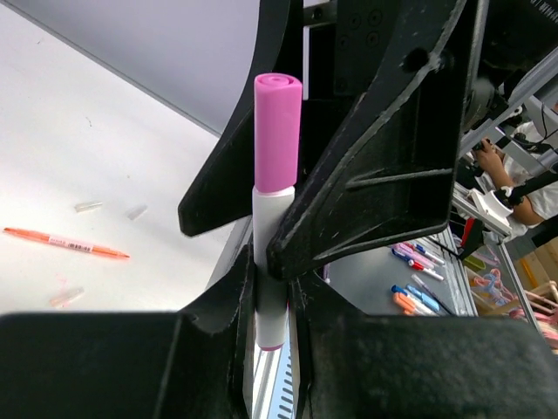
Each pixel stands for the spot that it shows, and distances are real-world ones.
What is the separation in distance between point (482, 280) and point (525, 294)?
36.1 centimetres

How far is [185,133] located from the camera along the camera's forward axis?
69.0 cm

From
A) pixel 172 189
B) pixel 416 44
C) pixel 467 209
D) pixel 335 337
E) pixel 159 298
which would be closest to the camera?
pixel 335 337

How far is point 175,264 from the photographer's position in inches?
18.90

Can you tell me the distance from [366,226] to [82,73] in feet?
2.347

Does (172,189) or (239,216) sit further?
(172,189)

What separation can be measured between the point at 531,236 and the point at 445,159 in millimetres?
4711

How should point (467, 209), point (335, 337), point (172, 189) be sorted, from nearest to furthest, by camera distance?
point (335, 337) → point (172, 189) → point (467, 209)

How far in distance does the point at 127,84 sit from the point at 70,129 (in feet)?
0.690

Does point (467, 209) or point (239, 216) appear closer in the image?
point (239, 216)

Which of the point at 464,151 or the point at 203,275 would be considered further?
the point at 464,151

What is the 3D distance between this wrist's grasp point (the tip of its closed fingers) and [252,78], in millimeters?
84

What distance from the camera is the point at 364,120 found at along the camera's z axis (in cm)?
10.7

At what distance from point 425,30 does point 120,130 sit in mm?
596

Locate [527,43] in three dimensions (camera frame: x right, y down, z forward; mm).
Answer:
(123, -85, 168)

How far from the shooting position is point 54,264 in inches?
15.51

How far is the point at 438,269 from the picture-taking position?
2.820 ft

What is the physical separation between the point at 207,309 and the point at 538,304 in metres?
2.561

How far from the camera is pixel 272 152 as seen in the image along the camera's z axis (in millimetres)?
92

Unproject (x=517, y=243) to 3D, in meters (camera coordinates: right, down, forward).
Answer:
(2.750, 0.361, 3.899)

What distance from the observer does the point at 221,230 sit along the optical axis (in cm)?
57.2

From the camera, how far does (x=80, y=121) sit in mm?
560

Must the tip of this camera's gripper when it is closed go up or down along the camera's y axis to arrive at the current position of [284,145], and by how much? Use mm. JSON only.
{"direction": "up", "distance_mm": 37}

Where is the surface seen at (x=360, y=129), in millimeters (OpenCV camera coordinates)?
(25, -26, 106)

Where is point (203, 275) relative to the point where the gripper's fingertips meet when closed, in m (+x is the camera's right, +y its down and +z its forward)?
(-0.110, 0.072, 0.345)

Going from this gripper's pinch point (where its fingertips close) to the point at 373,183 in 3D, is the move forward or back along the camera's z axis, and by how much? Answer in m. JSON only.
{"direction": "back", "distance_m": 0.035}

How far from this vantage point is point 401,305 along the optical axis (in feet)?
2.213
